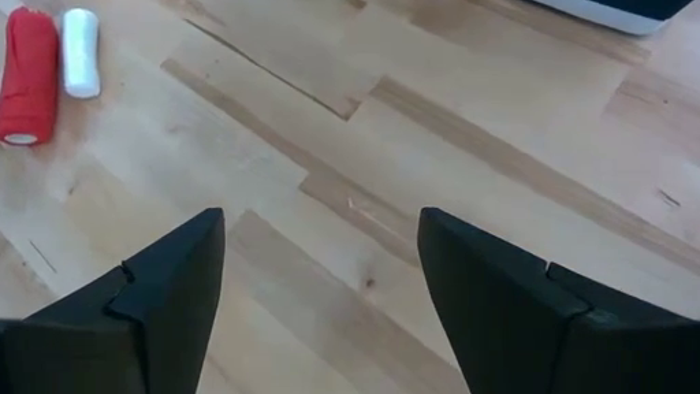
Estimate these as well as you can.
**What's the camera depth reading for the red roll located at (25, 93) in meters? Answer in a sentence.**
The red roll located at (25, 93) has a depth from the camera of 0.336 meters.

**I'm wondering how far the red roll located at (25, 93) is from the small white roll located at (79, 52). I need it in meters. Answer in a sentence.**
Measured point to point, the small white roll located at (79, 52) and the red roll located at (25, 93) are 0.051 meters apart.

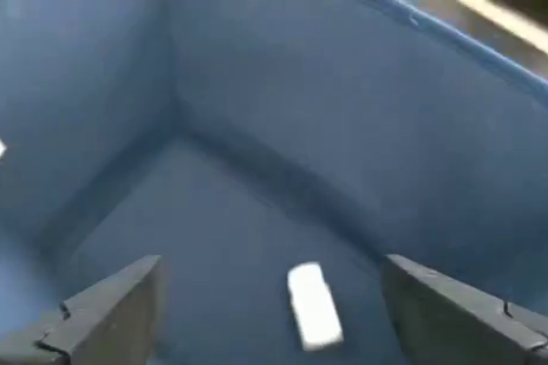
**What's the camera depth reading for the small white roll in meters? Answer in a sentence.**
The small white roll has a depth from the camera of 0.394 meters.

